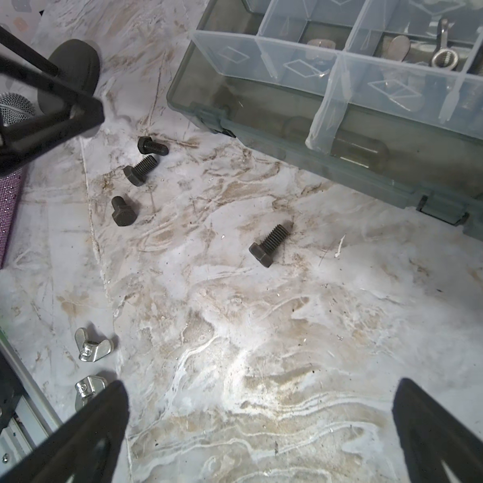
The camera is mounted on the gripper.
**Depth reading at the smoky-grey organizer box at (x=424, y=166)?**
Approx. 0.20 metres.

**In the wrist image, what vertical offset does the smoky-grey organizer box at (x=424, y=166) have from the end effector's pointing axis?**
Up 0.04 metres.

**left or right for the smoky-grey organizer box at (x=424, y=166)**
Right.

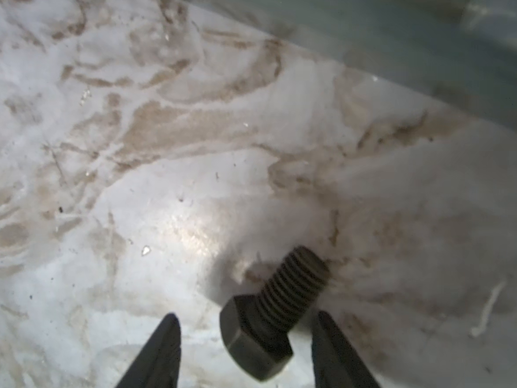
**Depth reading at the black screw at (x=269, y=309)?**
Approx. 0.09 metres.

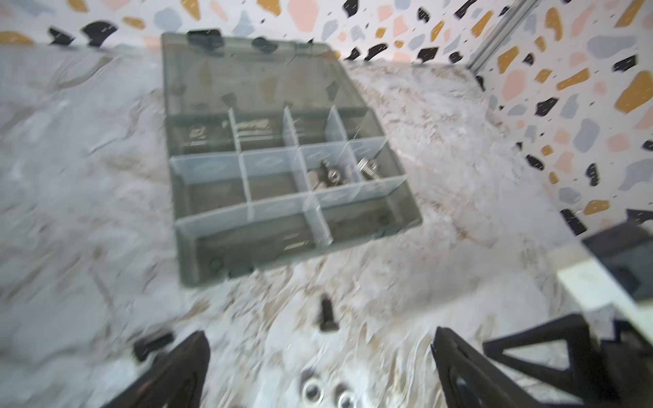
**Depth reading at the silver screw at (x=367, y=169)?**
Approx. 0.35 metres.

